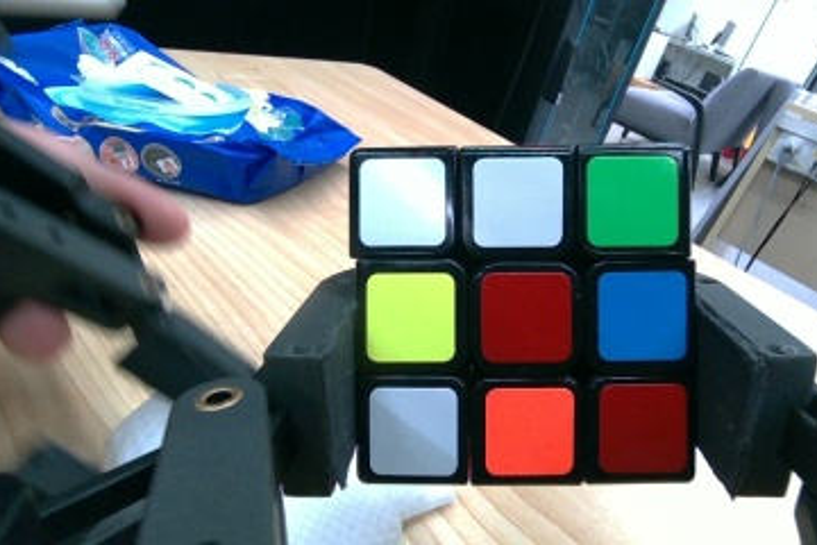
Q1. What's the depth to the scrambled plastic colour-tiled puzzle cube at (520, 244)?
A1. 0.083 metres, roughly.

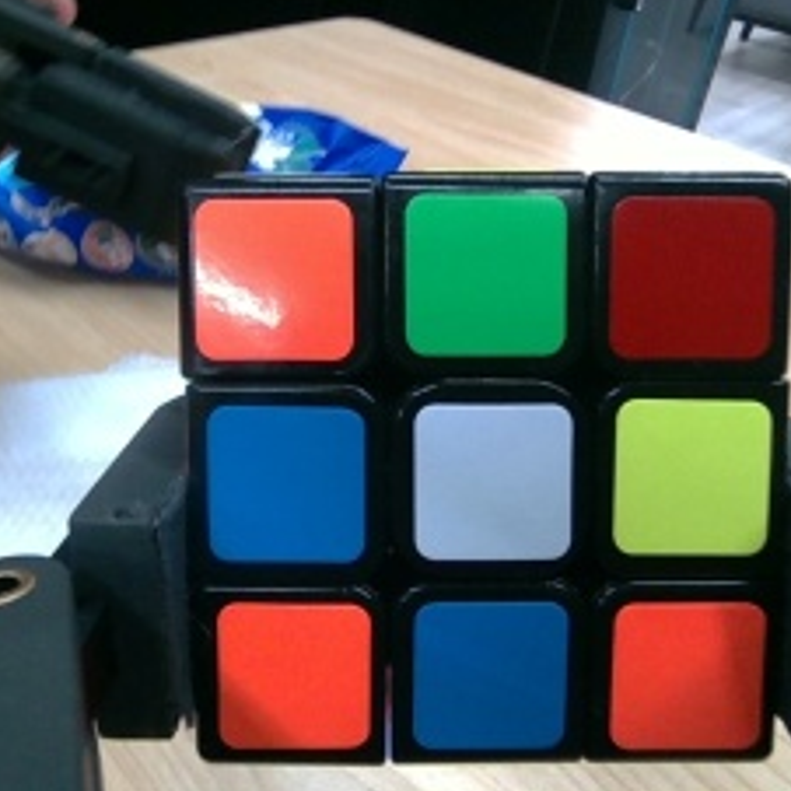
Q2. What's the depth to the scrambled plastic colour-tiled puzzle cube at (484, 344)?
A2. 0.075 metres, roughly.

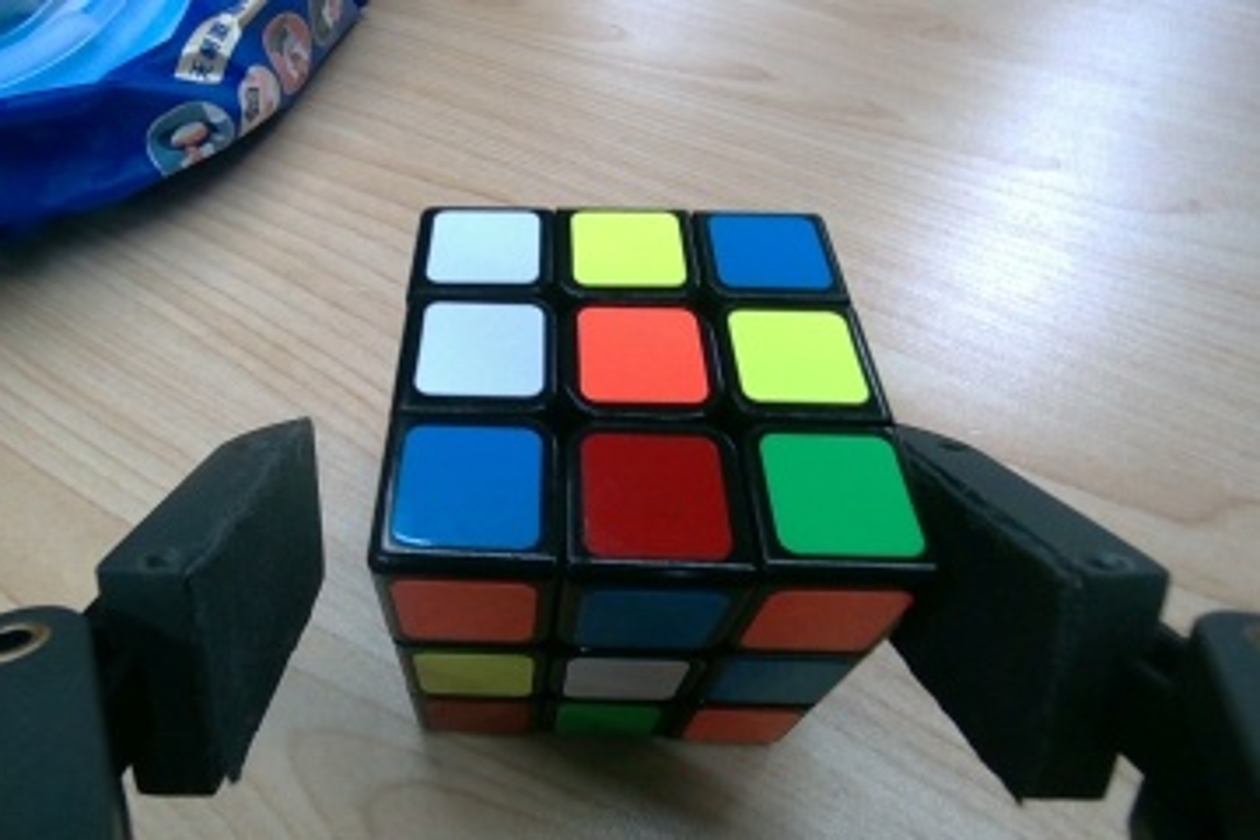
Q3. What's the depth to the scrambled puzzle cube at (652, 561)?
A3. 0.066 metres, roughly.

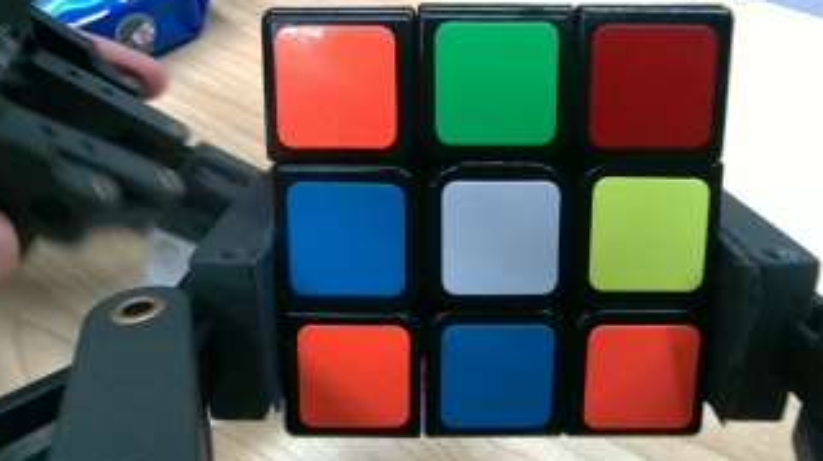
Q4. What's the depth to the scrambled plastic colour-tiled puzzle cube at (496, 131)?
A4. 0.073 metres, roughly.

